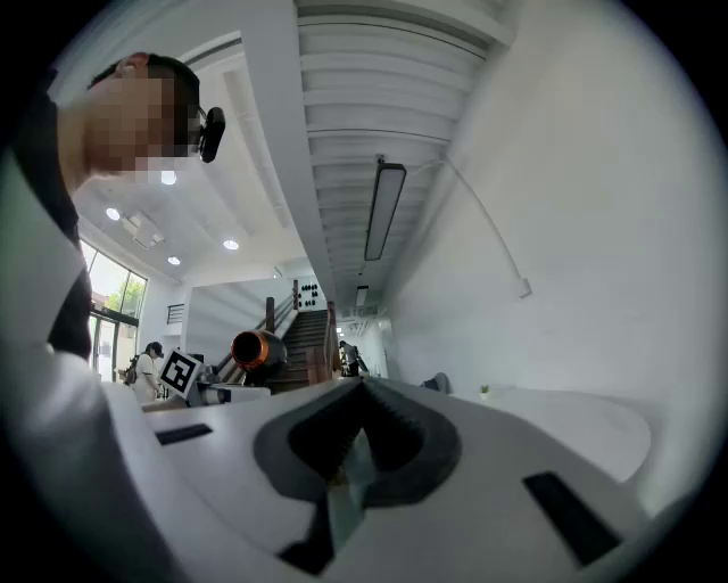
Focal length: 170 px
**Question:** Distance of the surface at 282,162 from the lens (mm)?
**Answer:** about 985 mm

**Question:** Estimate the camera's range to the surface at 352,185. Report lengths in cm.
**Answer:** about 150.5 cm

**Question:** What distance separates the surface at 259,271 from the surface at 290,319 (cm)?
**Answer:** about 323.6 cm

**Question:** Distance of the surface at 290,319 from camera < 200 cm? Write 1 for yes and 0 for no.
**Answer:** 0

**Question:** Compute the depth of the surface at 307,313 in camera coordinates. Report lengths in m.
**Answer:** about 5.906 m

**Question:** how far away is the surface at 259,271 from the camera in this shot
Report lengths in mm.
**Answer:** about 6742 mm

